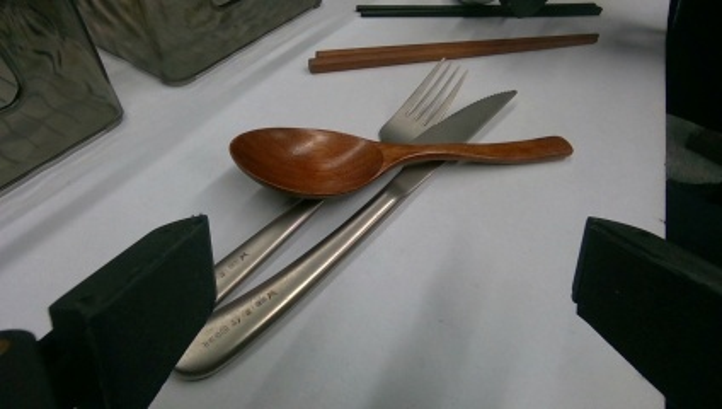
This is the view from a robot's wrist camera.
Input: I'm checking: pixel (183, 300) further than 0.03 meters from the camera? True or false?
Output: True
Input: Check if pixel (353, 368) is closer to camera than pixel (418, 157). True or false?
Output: True
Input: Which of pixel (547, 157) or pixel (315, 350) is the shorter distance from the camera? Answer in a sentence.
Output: The nearer one is pixel (315, 350).
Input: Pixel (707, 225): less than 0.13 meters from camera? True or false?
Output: False
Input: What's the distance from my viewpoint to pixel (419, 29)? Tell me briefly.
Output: 0.284 meters from the camera.
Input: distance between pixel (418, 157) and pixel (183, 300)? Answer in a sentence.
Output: It's about 0.127 meters.
